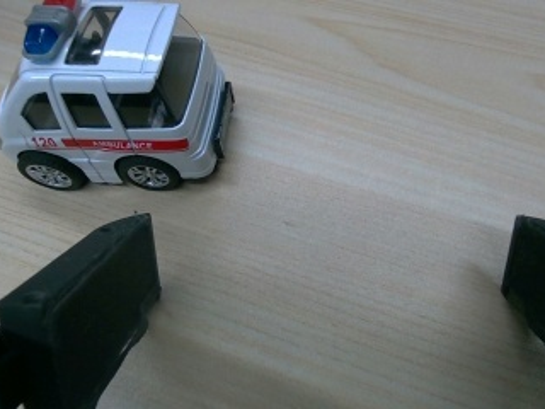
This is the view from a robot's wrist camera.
Question: Work out how far the toy ambulance seen at (111, 94) is from the camera's viewpoint.
Answer: 0.087 meters

Question: Can you tell how far the surface at (380, 346) is from the camera?
Answer: 0.089 meters

Question: the surface at (230, 17) further from lens than the surface at (390, 288)
(Y/N)
Answer: Y

Question: Need the farther of the surface at (55, 212) and the surface at (421, 31) from the camera.
Answer: the surface at (421, 31)

